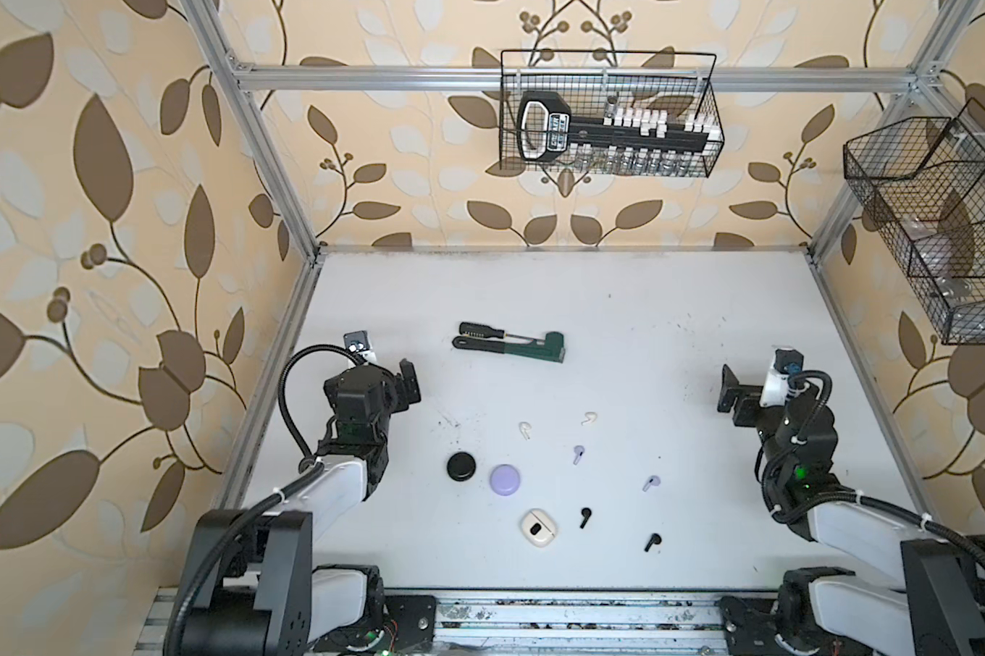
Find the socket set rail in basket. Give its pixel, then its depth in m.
(623, 137), 0.846 m
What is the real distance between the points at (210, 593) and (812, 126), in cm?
113.4
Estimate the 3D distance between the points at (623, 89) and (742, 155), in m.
0.302
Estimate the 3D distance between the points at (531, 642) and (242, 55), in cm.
104.9
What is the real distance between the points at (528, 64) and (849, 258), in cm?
80.6
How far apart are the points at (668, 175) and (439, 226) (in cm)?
54.6
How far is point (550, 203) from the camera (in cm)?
116.7
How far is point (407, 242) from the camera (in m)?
1.257
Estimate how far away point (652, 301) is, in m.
1.137
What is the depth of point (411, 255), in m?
1.225
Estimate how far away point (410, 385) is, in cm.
84.9
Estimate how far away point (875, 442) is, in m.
0.942
